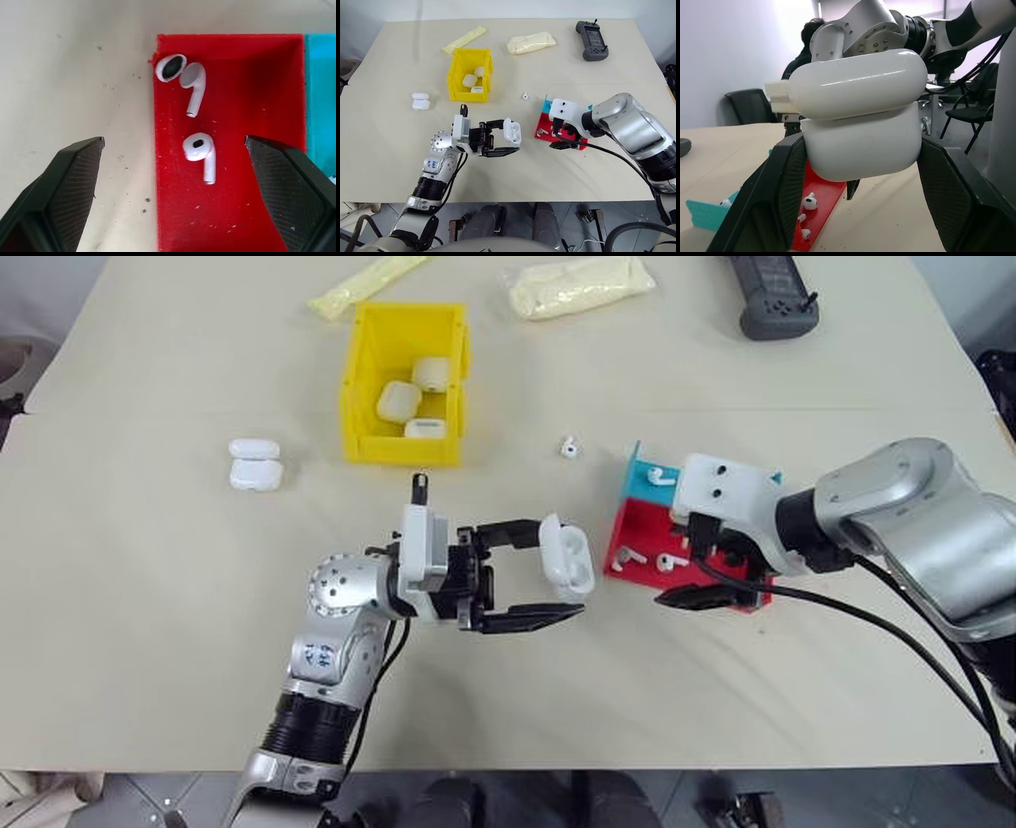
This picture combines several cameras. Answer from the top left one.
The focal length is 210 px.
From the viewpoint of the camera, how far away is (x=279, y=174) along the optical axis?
0.245 ft

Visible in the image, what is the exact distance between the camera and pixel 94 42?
15.0 centimetres

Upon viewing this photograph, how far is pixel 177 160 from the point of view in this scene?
0.151 metres

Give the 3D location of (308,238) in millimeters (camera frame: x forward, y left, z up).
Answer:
(62, -43, -34)

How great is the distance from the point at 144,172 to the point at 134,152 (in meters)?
0.017

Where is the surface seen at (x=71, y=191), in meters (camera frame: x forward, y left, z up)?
(0.068, 0.031, -0.022)

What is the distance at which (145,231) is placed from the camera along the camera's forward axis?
0.154 metres

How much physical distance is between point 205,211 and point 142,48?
12.8cm

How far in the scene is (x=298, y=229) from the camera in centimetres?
6.6

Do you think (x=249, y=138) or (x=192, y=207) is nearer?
(x=249, y=138)

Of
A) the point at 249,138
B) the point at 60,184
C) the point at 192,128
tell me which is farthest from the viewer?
the point at 192,128

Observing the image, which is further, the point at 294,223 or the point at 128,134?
the point at 128,134

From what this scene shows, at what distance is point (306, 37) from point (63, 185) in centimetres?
14.5

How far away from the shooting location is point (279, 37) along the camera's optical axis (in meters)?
0.116

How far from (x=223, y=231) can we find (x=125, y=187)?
7.8 centimetres

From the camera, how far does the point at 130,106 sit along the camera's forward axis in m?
0.152

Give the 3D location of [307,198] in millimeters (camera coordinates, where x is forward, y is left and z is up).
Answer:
(62, -43, -22)

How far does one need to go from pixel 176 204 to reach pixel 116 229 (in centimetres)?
4.9

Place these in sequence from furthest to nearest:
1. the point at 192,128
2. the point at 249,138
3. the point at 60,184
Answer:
1. the point at 192,128
2. the point at 249,138
3. the point at 60,184

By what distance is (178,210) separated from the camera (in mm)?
152

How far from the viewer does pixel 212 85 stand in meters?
0.148

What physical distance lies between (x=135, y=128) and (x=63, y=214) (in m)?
0.094
